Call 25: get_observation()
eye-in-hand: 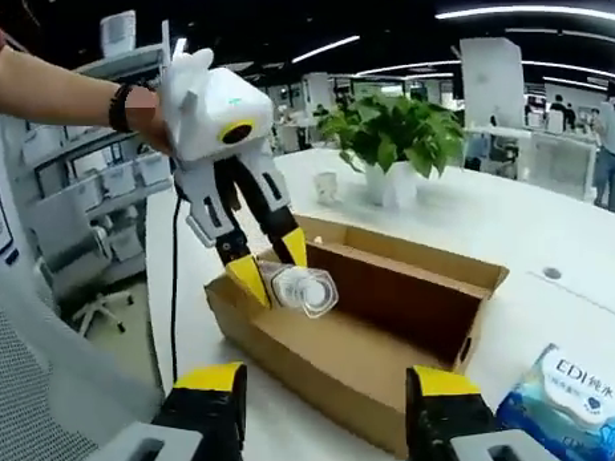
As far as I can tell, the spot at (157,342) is 36.5 cm from the camera.
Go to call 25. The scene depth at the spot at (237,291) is 36.5 cm.
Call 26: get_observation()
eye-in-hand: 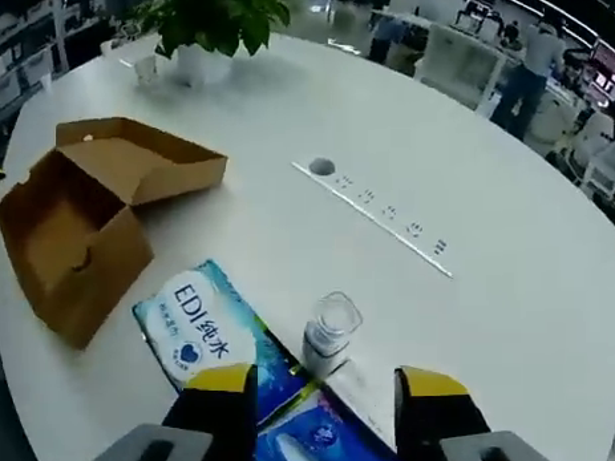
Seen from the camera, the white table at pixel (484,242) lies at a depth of 36.6 cm.
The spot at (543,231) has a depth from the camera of 39.7 cm.
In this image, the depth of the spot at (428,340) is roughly 27.1 cm.
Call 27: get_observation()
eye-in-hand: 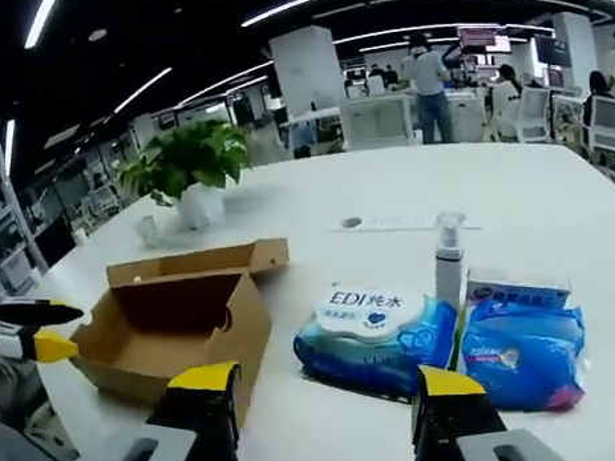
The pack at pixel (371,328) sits 22.5 cm from the camera.
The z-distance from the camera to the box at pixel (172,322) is 39.4 cm.
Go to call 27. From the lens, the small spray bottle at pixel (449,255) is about 25.2 cm away.
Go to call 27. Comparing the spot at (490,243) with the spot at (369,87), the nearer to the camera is the spot at (490,243).
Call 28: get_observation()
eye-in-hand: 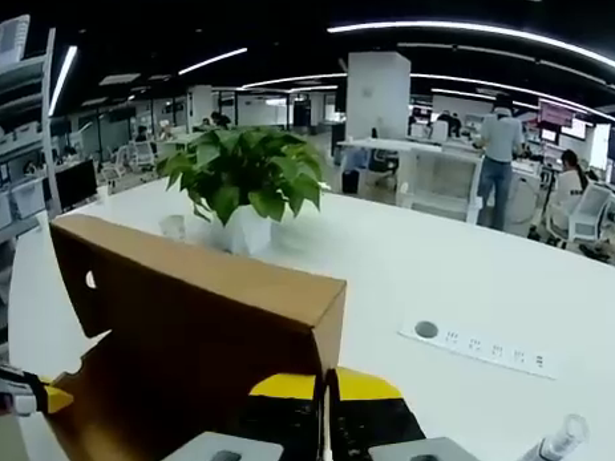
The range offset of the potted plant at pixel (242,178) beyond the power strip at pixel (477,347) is 20.2 cm.
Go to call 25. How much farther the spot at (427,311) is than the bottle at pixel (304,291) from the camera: 11.4 cm.
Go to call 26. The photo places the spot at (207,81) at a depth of 60.9 cm.
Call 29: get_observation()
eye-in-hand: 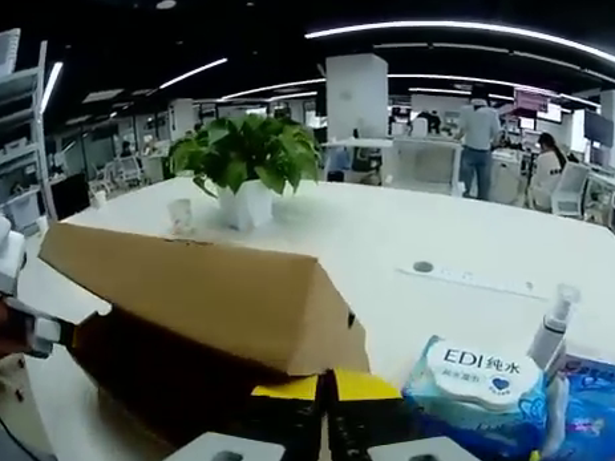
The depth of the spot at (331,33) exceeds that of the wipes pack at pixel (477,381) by 340.5 cm.
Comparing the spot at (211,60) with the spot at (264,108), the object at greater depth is the spot at (264,108).
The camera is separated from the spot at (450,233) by 62.5 cm.
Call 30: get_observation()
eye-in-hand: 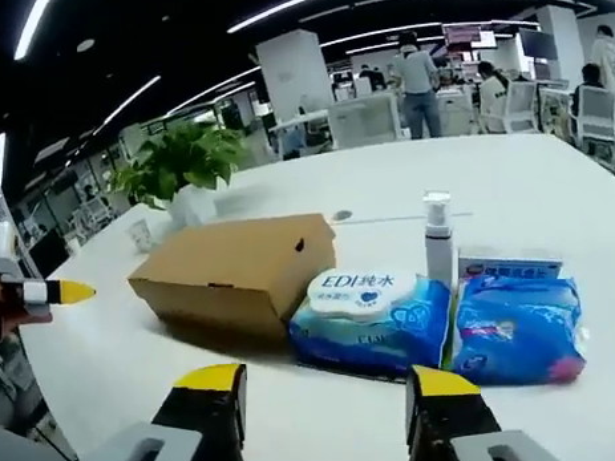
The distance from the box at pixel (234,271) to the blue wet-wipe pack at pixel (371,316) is 15.9 cm.
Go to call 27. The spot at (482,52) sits 224.8 cm from the camera.
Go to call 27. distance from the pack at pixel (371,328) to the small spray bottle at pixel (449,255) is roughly 10.8 cm
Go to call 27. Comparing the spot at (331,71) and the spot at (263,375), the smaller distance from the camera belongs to the spot at (263,375).
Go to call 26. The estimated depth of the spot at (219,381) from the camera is 8.9 cm.
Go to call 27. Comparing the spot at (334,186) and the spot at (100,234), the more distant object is the spot at (100,234).
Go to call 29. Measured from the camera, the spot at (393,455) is 5.0 cm away.
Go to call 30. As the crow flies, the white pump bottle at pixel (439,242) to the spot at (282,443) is 24.6 cm.
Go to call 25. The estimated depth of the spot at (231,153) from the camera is 21.8 cm.
